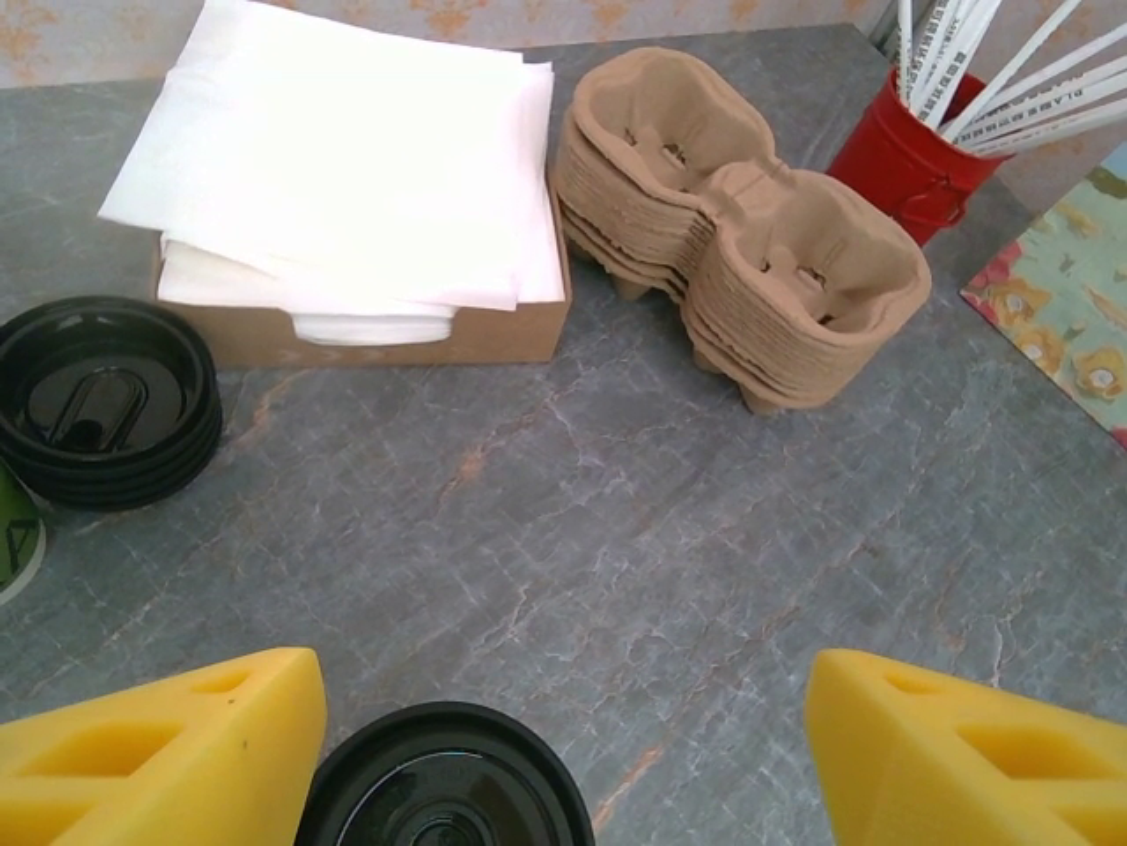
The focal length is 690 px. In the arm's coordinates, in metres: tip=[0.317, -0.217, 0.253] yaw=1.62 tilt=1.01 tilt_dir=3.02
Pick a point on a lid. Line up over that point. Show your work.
Lid: at (444, 794)
Going straight down, the gripper lands at: (461, 763)
Gap right in the picture ≈ -0.004 m
Gap up in the picture ≈ -0.008 m
Picture right, in the arm's axes = (cos(yaw), sin(yaw)) = (cos(1.62), sin(1.62)) = (-0.049, 0.999)
Picture up, in the arm's axes = (-sin(yaw), cos(yaw)) = (-0.999, -0.049)
Move = gap right × picture right + gap up × picture up = -0.004 × (-0.049, 0.999) + (-0.008) × (-0.999, -0.049) = (0.008, -0.004) m
New position = tip + move = (0.317, -0.217) + (0.008, -0.004) = (0.325, -0.221) m
Length of the move = √(0.008² + (-0.004)²) = 0.009 m
Lined up already (within 0.02 m)? 0.009 < 0.02, so yes
